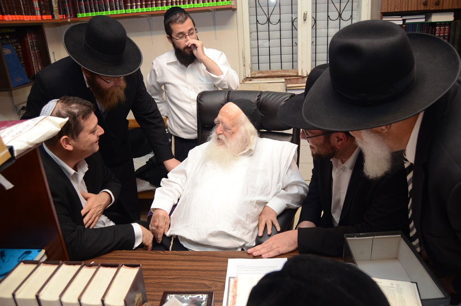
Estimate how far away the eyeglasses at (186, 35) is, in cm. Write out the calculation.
Edge pixels: (172, 38), (197, 31)
True size ≈ 14.3 cm
Apparent size = sqrt((197 - 172)^2 + (38 - 31)^2) = 26 px
Focal length ≈ 340 px
Depth = focal length * true size / apparent size = 340 * 14.3 / 26 = 187.0 cm
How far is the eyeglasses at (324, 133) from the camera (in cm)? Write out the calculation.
Edge pixels: (301, 130), (333, 133)
True size ≈ 12.0 cm
Apparent size = sqrt((333 - 301)^2 + (133 - 130)^2) = 32 px
Depth = focal length * true size / apparent size = 340 * 12.0 / 32 = 127.5 cm
